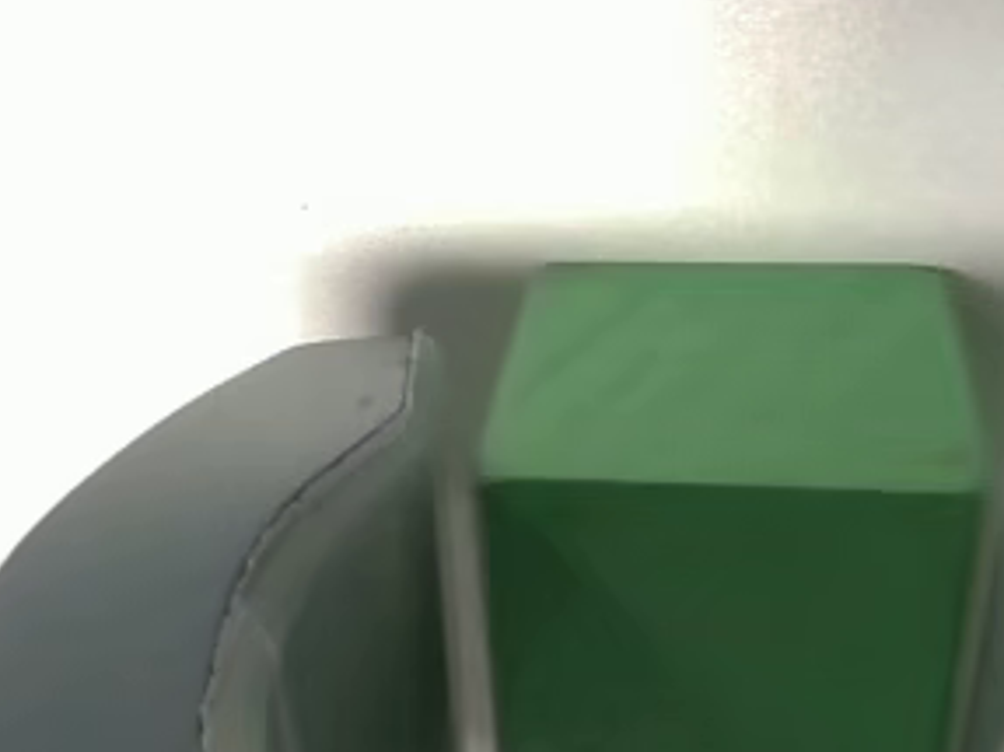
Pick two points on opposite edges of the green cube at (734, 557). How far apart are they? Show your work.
Actual size ≈ 3.8 cm
Edges: (488, 557), (977, 557)
Size in the image = 977 - 488 = 489 px
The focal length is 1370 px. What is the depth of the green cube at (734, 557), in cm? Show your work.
Distance = focal length × actual size / size in the image = 1370 × 3.8 / 489 = 10.6 cm
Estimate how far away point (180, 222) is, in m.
0.149
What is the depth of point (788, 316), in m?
0.125
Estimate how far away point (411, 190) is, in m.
0.141
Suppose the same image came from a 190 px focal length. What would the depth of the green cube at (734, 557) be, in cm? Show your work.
Distance = focal length × actual size / size in the image = 190 × 3.8 / 489 = 1.5 cm
